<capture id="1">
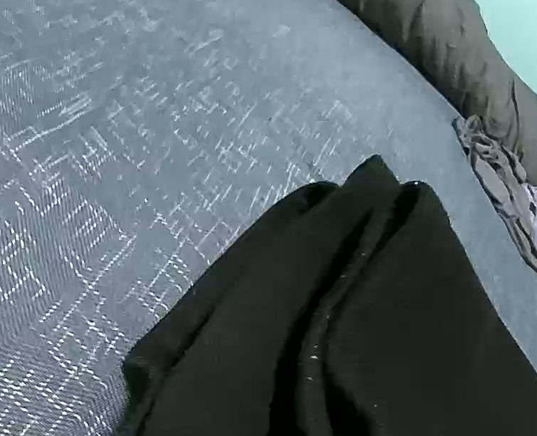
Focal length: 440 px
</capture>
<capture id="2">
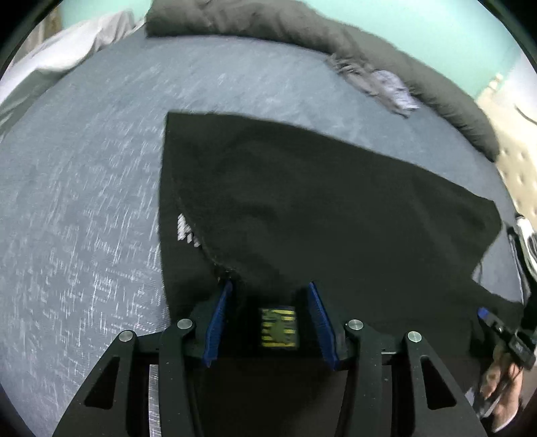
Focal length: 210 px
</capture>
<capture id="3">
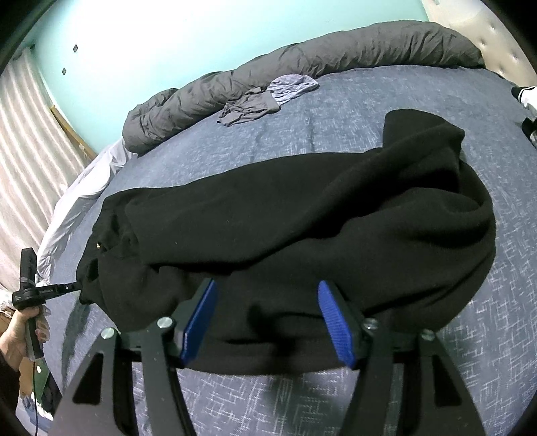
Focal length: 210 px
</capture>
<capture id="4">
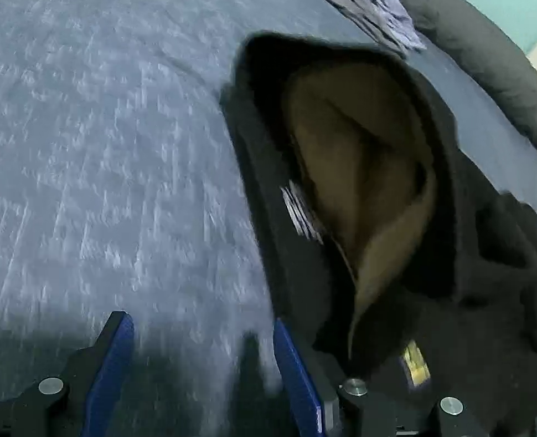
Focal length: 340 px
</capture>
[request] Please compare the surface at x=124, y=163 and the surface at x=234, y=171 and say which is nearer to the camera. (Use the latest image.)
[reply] the surface at x=124, y=163
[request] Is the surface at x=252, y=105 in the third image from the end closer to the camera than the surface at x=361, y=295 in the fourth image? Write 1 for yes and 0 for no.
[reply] 0
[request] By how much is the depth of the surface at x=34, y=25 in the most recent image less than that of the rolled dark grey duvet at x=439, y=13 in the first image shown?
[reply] 47.3 centimetres
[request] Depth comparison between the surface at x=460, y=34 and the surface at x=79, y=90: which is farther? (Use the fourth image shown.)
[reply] the surface at x=460, y=34
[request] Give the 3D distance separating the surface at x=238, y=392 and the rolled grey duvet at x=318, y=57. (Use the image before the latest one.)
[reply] 84.8 centimetres
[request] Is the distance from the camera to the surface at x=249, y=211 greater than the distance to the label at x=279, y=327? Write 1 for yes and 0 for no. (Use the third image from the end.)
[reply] 1
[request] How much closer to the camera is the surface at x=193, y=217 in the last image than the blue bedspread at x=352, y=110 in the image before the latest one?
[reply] 18.8 centimetres
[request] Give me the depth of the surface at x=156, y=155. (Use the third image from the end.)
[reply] 17.8 centimetres
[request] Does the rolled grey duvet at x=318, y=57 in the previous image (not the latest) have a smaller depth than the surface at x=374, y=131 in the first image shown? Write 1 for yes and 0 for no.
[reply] 0
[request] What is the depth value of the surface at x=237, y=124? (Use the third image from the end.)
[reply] 18.5 centimetres
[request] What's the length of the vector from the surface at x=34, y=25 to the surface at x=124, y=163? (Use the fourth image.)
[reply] 12.7 centimetres
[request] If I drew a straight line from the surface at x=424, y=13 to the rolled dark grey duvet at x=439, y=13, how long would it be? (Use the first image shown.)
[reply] 3.0 centimetres
